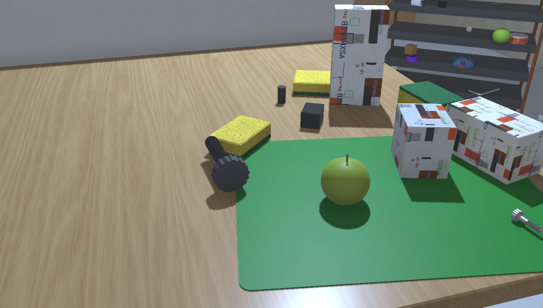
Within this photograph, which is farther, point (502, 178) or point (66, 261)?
point (502, 178)

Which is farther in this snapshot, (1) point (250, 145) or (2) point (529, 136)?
(1) point (250, 145)

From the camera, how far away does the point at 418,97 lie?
2.746ft

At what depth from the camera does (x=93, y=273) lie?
1.661 feet

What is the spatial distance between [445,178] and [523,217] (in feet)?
0.387

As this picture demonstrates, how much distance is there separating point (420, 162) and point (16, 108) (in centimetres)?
71.1

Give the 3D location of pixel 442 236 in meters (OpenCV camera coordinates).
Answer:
(0.196, 0.094, 0.556)

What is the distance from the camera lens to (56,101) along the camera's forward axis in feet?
3.008

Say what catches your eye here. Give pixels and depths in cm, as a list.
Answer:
- bolt [520,217]: 57.2 cm
- sponge [243,135]: 72.3 cm
- cap [281,94]: 89.1 cm
- box [497,139]: 64.8 cm

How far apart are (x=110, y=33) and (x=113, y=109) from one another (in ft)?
1.061

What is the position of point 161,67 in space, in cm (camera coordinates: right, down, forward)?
(-24.7, -19.4, 108.9)

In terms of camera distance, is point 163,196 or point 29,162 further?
point 29,162

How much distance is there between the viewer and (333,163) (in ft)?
1.957

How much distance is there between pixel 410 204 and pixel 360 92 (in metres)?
0.320

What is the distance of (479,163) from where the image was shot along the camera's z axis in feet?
2.247

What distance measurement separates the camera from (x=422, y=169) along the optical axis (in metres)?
0.660

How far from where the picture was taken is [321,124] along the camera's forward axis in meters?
0.820

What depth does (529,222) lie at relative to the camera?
563 millimetres
